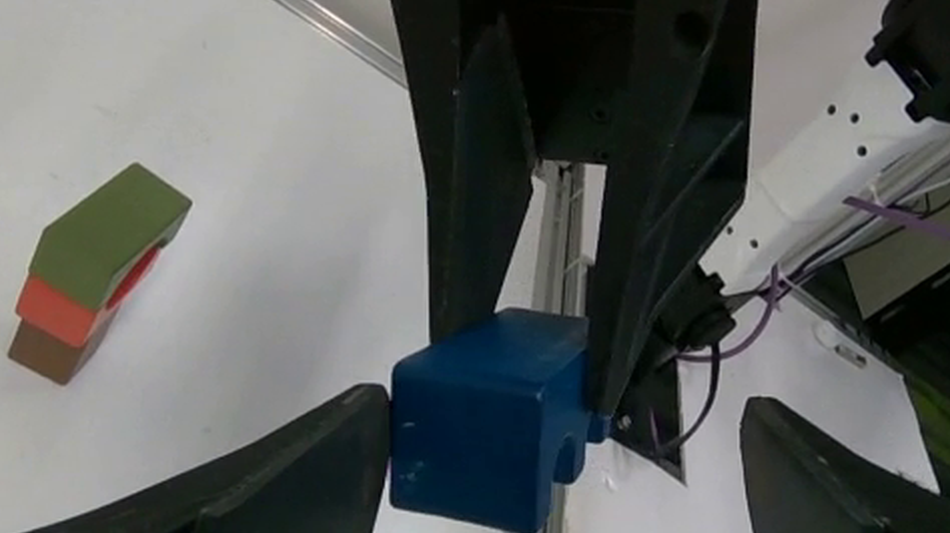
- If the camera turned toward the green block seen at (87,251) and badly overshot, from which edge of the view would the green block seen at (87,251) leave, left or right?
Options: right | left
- right
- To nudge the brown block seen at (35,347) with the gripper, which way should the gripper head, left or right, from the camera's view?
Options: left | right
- left
